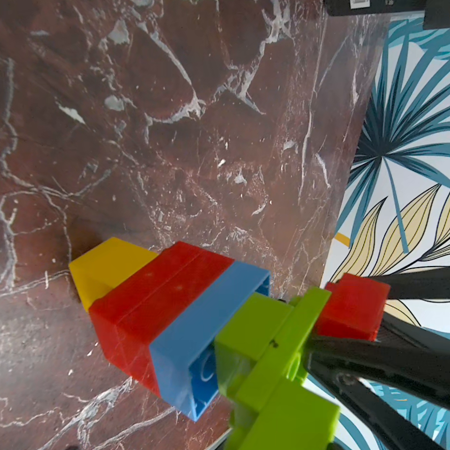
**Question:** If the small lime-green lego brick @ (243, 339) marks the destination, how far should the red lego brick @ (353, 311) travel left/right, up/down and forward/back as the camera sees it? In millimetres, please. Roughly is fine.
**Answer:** left: 47 mm, down: 8 mm and back: 14 mm

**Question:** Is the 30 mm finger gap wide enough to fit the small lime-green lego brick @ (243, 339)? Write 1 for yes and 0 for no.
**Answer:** 1

